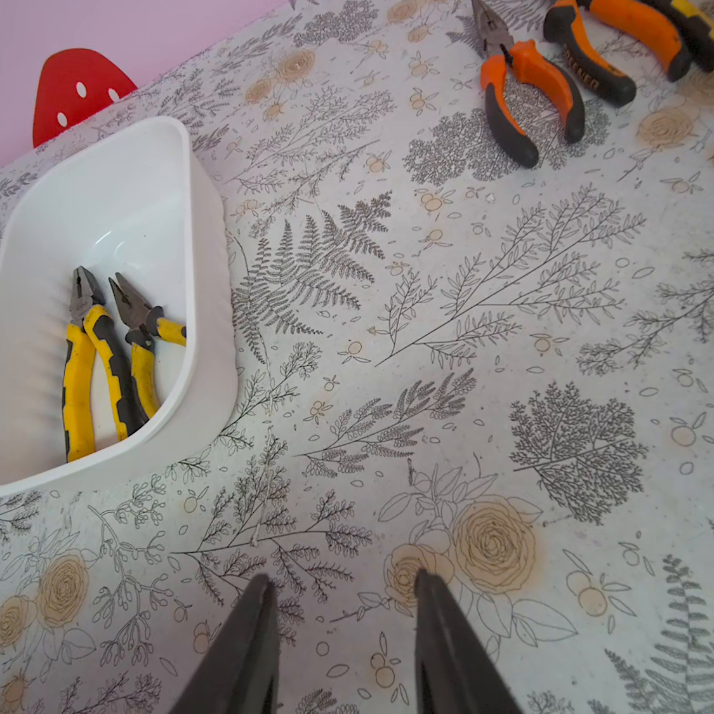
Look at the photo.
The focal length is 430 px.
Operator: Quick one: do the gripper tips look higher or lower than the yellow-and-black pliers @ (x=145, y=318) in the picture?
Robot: lower
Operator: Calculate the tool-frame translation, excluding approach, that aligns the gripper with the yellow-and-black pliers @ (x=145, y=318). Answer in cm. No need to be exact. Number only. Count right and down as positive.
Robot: -15, 3
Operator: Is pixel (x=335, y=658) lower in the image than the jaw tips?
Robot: yes
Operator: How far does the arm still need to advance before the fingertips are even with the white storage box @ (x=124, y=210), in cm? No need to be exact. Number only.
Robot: 31
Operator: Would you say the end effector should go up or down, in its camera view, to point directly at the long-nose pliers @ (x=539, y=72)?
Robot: up
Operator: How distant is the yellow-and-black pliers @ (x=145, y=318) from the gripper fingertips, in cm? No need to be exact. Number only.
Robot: 27
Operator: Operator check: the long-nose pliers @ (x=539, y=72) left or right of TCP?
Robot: right
